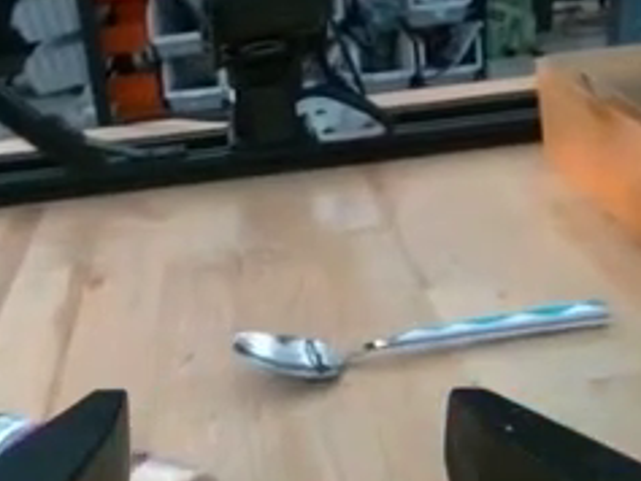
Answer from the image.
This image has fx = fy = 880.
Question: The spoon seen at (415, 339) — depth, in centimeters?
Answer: roughly 41.7 centimeters

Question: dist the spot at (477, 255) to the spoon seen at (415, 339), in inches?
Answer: roughly 4.1 inches

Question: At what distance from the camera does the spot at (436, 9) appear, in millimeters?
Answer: roughly 2191 millimeters

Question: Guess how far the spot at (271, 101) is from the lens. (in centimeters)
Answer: roughly 64.8 centimeters

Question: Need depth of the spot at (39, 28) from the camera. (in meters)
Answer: roughly 2.558 meters

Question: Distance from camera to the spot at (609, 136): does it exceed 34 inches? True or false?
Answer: false

